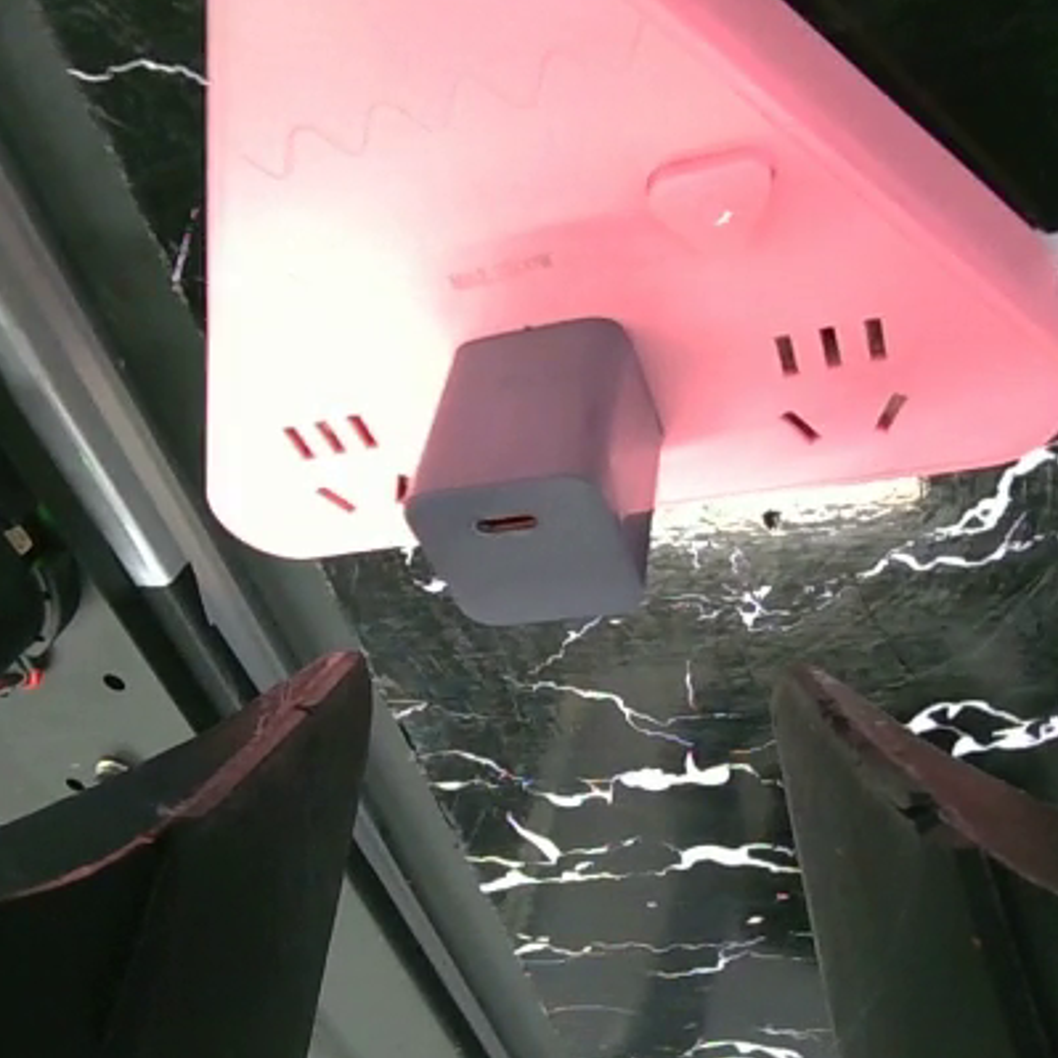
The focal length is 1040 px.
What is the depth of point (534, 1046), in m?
0.384
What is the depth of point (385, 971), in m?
0.359
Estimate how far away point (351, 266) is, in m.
0.148
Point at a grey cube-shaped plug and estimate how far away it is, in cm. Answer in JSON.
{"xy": [531, 499], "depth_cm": 13.2}
